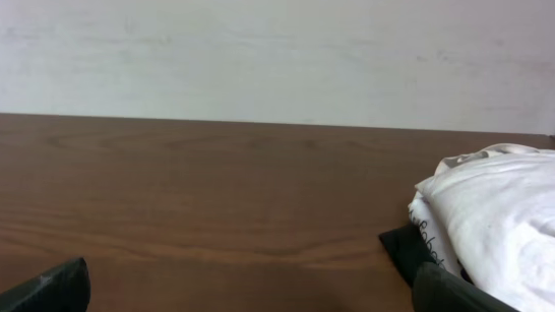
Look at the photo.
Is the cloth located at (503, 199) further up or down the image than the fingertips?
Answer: Up.
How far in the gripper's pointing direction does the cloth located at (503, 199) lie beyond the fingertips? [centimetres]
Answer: 13.3 cm.
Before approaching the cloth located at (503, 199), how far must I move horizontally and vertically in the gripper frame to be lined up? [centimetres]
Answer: Right: 18.1 cm; down: 4.8 cm.
